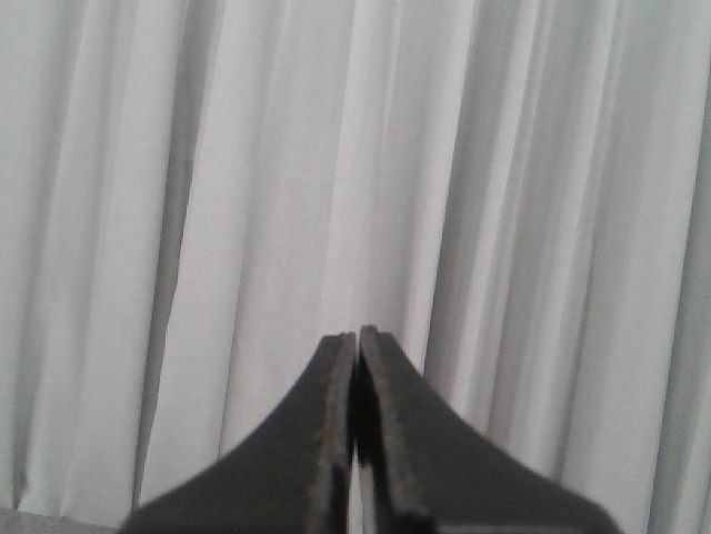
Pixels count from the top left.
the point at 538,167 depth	719mm
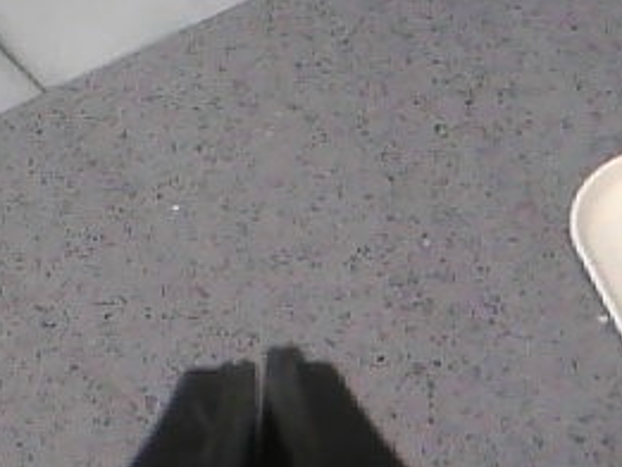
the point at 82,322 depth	556mm
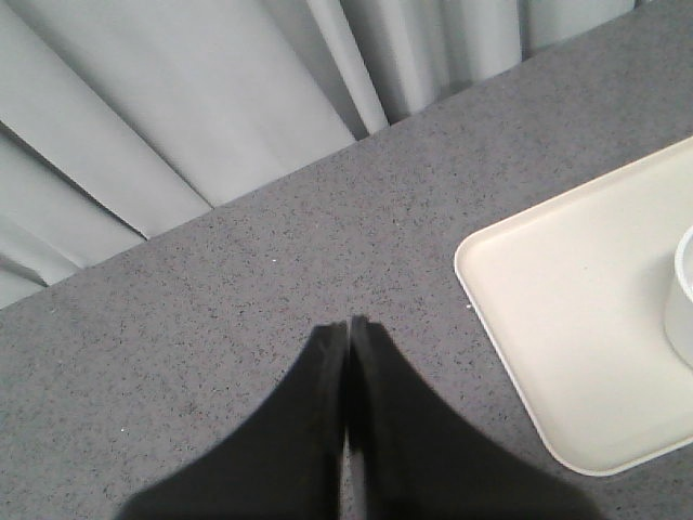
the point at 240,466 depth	61mm
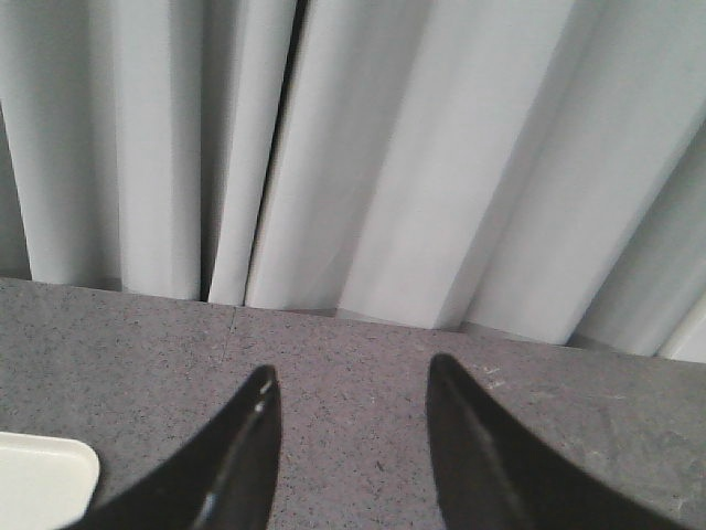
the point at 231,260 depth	611mm
